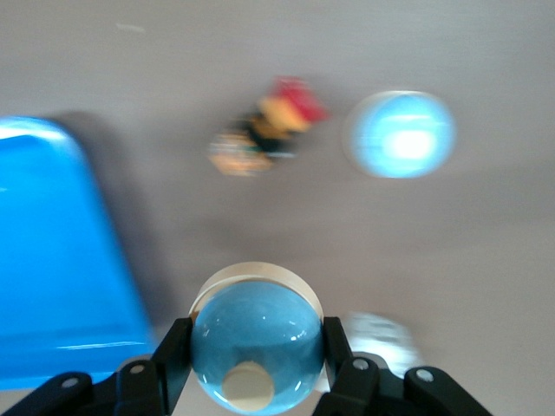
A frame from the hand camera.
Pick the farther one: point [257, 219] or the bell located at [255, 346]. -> Point [257, 219]
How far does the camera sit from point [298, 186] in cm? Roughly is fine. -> 28 centimetres
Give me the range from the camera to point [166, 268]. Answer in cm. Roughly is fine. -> 32 centimetres
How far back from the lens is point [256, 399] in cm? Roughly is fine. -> 12 centimetres
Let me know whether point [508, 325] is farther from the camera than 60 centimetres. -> No
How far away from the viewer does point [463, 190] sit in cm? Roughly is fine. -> 27 centimetres
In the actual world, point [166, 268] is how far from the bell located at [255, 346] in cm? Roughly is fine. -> 22 centimetres
